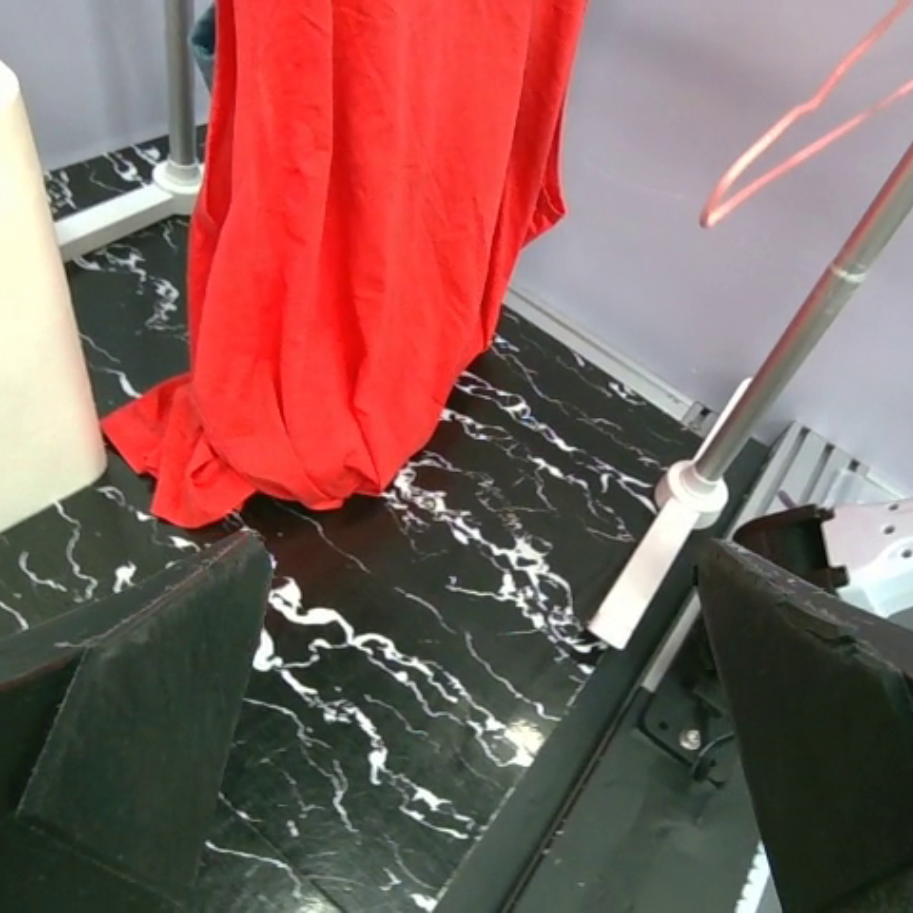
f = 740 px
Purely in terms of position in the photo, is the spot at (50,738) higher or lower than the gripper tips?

In the photo, the spot at (50,738) appears lower than the gripper tips.

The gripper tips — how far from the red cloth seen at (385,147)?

Around 387 mm to the red cloth.

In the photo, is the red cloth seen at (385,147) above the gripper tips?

Yes.

